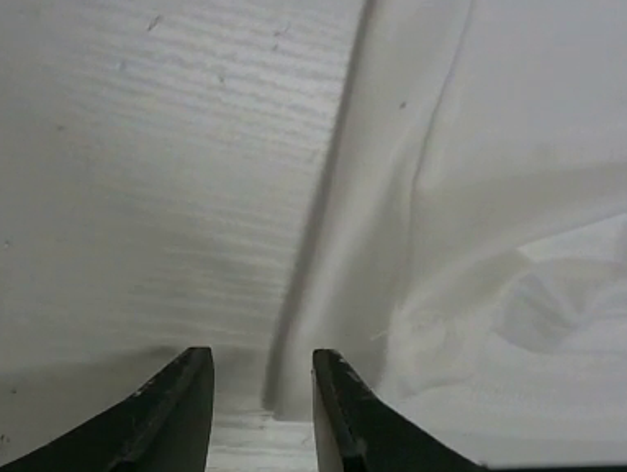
Question: Okay, the surface at (x=383, y=56) versus the surface at (x=617, y=90): which one's closer to the camera?
Answer: The surface at (x=383, y=56)

Question: what is distance of the surface at (x=92, y=87) to the camera
Answer: 14.0 cm

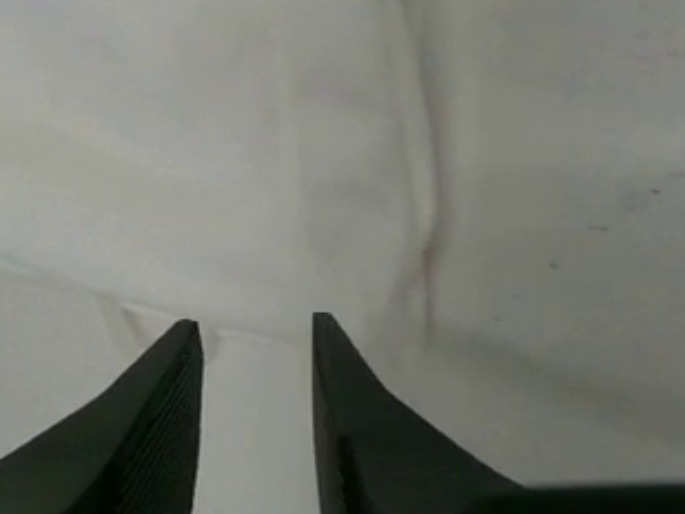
Question: Okay, the surface at (x=138, y=353) versus the surface at (x=672, y=386): which one's closer to the camera?
Answer: The surface at (x=138, y=353)

Question: what is distance of the surface at (x=69, y=209) to the camera
Answer: 25.2 cm

